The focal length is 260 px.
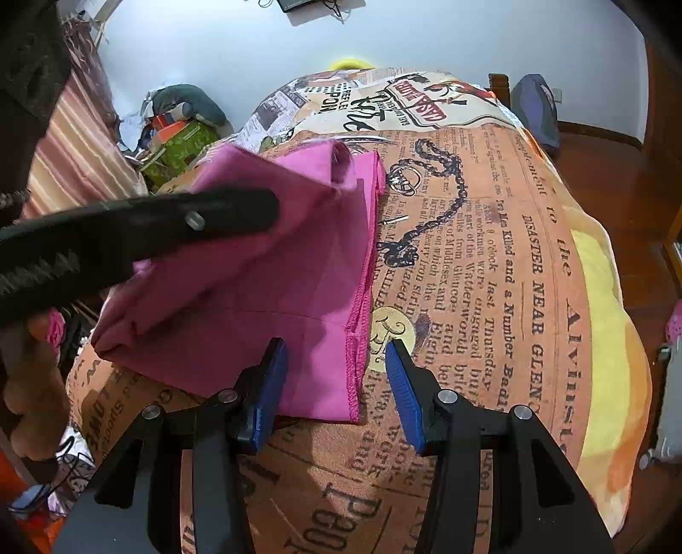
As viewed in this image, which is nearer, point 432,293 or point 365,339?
point 365,339

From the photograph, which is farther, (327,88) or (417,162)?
(327,88)

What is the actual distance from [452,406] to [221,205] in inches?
3.94

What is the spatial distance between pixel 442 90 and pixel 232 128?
5.499 ft

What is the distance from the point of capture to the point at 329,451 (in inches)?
3.70

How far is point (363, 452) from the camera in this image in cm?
9.4

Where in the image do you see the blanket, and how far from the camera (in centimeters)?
(469, 277), 15.9 centimeters

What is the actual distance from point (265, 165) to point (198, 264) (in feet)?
0.157

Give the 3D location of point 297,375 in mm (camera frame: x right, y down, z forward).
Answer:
(-17, 43, 117)

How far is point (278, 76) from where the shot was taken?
121.4 centimetres

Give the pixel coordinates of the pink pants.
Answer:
(255, 277)

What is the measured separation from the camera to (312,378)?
0.115 meters

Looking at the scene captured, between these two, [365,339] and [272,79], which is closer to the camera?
[365,339]

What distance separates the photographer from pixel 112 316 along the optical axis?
3.34 inches

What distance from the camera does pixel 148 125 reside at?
127.6 centimetres

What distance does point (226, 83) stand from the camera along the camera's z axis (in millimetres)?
1249

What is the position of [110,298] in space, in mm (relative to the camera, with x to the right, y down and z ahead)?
(-95, 7, 82)

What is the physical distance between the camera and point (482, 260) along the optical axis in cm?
16.5

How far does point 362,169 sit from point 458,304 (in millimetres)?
156
